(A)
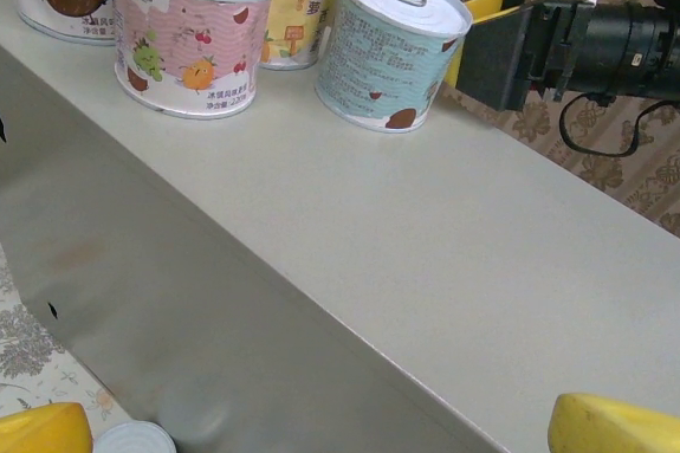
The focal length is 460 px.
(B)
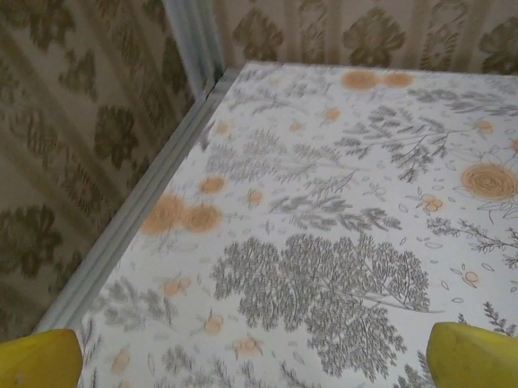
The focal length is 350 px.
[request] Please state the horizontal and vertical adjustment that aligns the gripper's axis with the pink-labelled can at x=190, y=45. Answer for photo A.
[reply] left 0.056 m, then up 0.066 m
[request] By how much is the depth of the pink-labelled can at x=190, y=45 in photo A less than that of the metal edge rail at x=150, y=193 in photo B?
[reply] 0.165 m
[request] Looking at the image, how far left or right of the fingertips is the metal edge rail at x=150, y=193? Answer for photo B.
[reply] left 0.105 m
